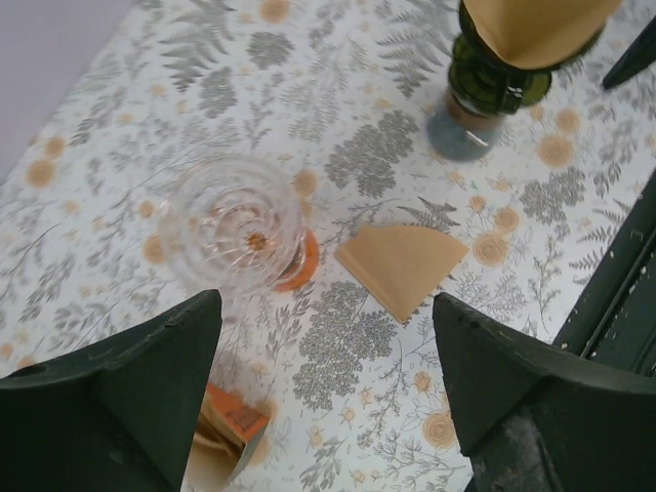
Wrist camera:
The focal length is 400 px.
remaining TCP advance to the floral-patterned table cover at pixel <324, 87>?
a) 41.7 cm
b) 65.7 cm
a) 41.7 cm
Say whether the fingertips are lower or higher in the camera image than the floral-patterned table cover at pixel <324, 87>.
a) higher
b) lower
b) lower
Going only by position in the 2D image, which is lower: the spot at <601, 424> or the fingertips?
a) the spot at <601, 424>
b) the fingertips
a) the spot at <601, 424>
